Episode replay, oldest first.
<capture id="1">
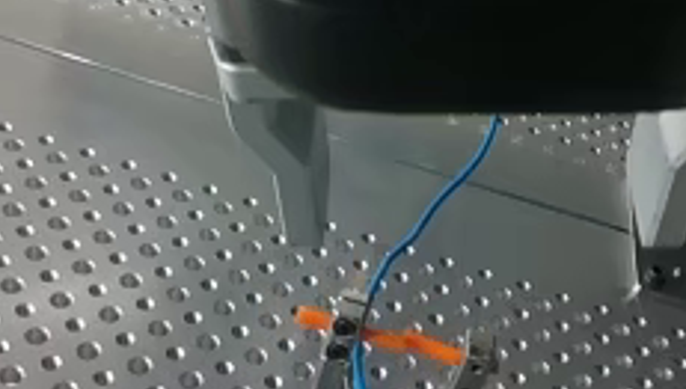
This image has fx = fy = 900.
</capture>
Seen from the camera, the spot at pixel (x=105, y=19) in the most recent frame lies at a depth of 21 inches.
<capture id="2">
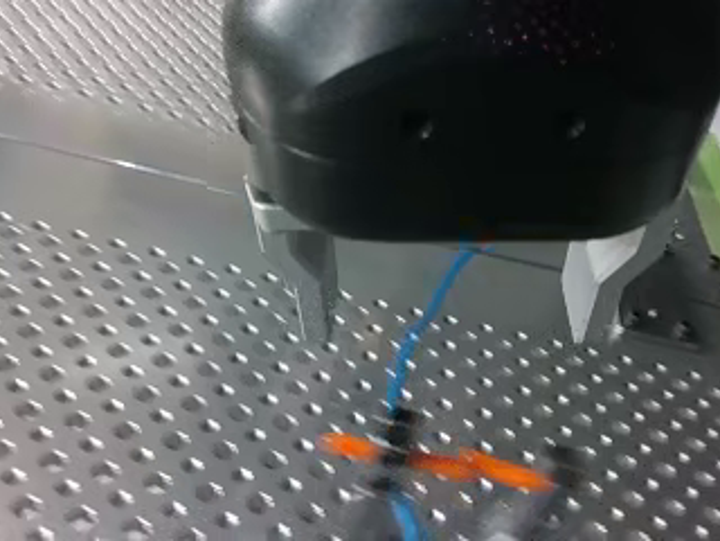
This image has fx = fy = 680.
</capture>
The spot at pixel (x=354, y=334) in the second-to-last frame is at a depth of 7 inches.
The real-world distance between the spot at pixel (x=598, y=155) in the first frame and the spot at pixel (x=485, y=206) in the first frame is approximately 4 inches.
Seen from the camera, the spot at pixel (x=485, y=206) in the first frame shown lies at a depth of 19 inches.
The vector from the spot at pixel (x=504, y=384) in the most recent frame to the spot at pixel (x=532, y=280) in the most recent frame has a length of 4 inches.
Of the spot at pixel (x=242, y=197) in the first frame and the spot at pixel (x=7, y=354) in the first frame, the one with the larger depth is the spot at pixel (x=242, y=197) in the first frame.
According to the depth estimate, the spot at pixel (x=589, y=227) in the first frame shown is 19 inches from the camera.
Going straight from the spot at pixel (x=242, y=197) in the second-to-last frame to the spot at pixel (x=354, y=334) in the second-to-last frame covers 11 inches.
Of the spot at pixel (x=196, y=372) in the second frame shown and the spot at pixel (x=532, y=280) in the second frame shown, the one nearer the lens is the spot at pixel (x=196, y=372) in the second frame shown.
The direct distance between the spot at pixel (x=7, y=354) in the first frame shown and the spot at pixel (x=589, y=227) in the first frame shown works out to 12 inches.
